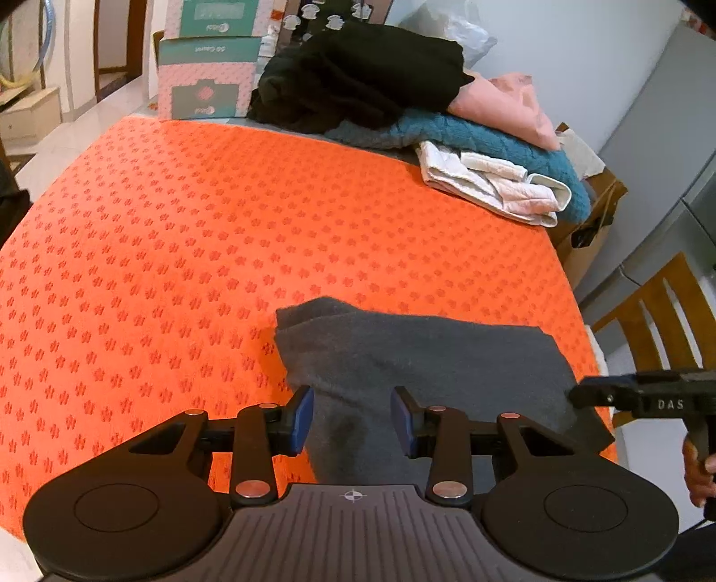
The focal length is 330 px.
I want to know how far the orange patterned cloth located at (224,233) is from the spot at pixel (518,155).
46.4 cm
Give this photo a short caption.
A robot gripper is above a table with an orange cover, with a folded pile of fabric at the far end.
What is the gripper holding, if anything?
Nothing; its jaws are open
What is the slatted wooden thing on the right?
A wooden chair
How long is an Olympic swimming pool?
An Olympic swimming pool is 50 metres long.
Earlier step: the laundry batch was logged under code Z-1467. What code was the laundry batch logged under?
Z-1467
